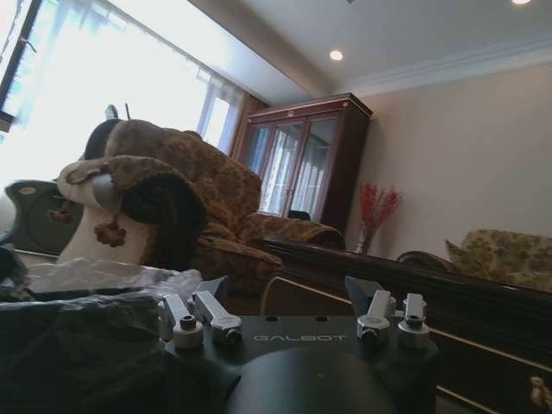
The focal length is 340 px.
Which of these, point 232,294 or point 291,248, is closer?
point 291,248

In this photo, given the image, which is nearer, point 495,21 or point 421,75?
point 495,21

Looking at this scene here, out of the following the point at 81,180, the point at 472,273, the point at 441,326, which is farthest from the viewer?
the point at 472,273

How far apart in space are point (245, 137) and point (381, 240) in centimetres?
221.1

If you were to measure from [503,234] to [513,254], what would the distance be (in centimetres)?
15.1

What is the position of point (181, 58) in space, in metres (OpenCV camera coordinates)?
(-0.999, -1.691, 3.739)

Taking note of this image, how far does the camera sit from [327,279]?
79.8 centimetres

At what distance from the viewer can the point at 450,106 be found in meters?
2.889

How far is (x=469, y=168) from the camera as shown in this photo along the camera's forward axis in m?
2.641

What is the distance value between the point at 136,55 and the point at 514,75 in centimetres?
341.5

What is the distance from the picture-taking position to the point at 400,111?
323.6cm

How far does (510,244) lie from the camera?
2066 mm

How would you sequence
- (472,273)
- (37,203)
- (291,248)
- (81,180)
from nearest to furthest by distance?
(291,248) → (81,180) → (472,273) → (37,203)

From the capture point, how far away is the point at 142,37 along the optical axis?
3448 mm

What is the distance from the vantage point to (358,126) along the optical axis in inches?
130.74

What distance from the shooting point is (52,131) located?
9.831 feet

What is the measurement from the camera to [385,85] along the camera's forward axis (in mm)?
3439

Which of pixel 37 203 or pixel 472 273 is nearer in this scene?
pixel 472 273

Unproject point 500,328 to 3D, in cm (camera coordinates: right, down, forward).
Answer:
(36.9, 19.1, 53.6)

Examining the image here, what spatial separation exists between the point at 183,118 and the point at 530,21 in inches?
127.42

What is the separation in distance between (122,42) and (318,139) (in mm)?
2183

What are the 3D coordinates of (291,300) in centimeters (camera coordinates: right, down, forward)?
(5.3, 23.3, 86.5)

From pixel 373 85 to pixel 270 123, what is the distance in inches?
47.69
